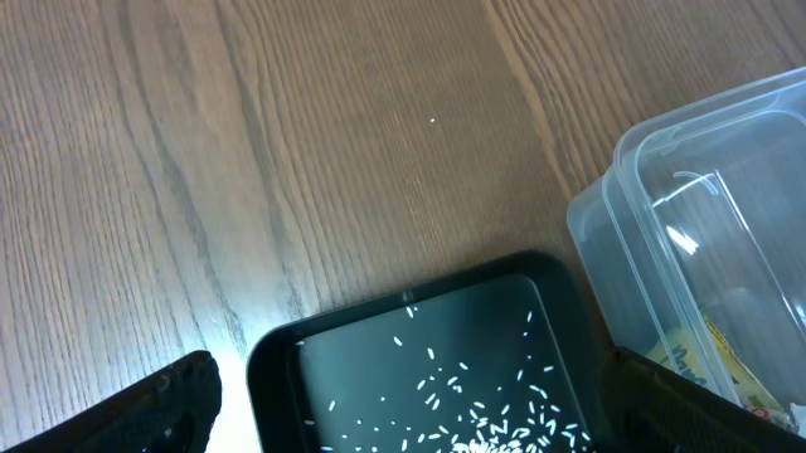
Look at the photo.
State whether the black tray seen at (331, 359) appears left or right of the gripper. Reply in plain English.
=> Relative to the gripper, the black tray is on the left.
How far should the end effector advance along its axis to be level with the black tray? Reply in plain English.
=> In the gripper's forward direction, the gap from the tips to the black tray measures 12.4 cm.
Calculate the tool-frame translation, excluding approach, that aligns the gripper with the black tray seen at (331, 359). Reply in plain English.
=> The alignment correction needed for the black tray seen at (331, 359) in the end effector's frame is 4.6 cm left and 11.5 cm down.
